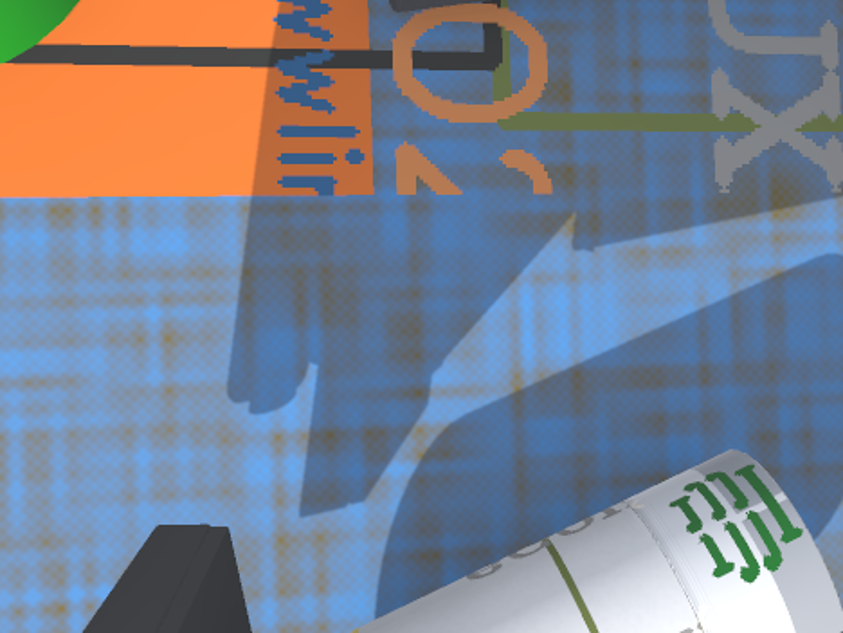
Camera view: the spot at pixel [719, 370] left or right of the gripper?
right
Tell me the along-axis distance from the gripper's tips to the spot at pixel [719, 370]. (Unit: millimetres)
about 38 mm
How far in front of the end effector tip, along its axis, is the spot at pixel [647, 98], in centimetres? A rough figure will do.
about 5 cm
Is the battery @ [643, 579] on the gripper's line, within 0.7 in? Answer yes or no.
yes
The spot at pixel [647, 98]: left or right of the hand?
right
